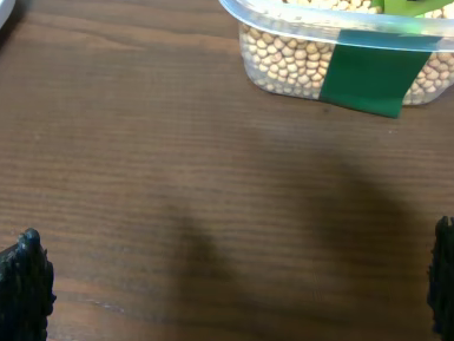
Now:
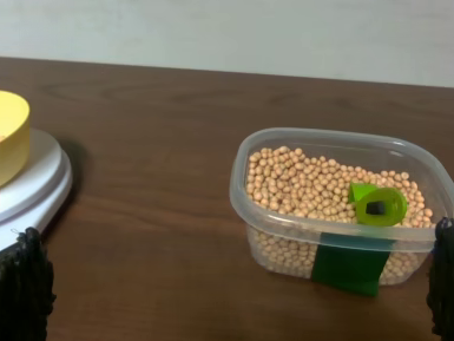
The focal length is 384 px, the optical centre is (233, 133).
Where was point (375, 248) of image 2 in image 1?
[412, 48]
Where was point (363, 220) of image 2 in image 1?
[400, 11]
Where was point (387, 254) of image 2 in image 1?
[425, 57]
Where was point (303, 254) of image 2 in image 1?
[313, 65]
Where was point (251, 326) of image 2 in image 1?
[246, 151]
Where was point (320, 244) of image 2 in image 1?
[338, 45]
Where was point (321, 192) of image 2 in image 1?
out of view
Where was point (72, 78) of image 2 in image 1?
out of view
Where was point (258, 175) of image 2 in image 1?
out of view
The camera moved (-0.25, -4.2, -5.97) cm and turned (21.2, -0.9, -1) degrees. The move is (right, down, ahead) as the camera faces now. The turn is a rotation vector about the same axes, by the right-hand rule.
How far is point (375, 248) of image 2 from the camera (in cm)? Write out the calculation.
Match in image 1: (412, 48)
Lens distortion: small
Without the rotation = (412, 48) rotated by (-21.2, 0.9, 1) degrees = (418, 195)
Parallax in y = 195 − 248 = -53 px
Pixels from centre = 195 − 133 = 62 px
Depth = (focal length × move down − pixels from centre × move ahead) / parallax = (384 × (-4.2) − 62 × (-5.97)) / (-53) = (-1612.8 − (-370.14)) / (-53) = -1242.66 / (-53) = 23.4 cm
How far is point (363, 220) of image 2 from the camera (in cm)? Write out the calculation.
Match in image 1: (400, 11)
Lens distortion: small
Without the rotation = (400, 11) rotated by (-21.2, 0.9, 1) degrees = (401, 160)
Parallax in y = 160 − 220 = -60 px
Pixels from centre = 160 − 133 = 27 px
Depth = (focal length × move down − pixels from centre × move ahead) / parallax = (384 × (-4.2) − 27 × (-5.97)) / (-60) = (-1612.8 − (-161.19)) / (-60) = -1451.61 / (-60) = 24.2 cm
